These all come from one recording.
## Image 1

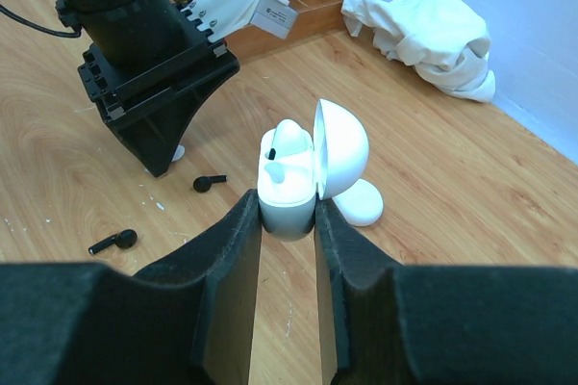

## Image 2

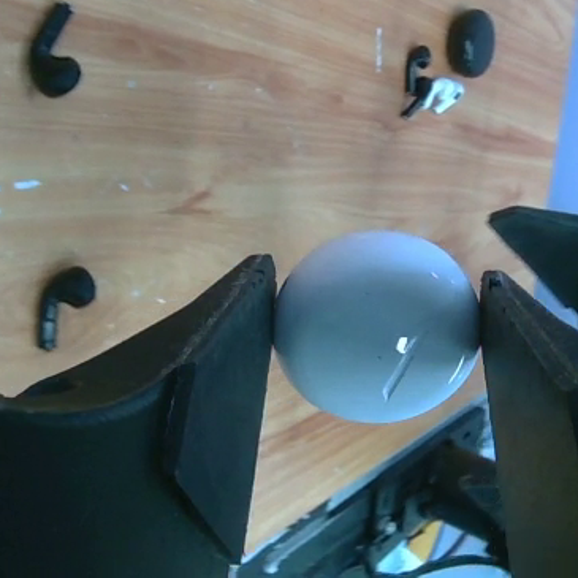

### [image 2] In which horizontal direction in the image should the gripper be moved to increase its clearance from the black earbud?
right

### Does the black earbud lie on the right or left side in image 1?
left

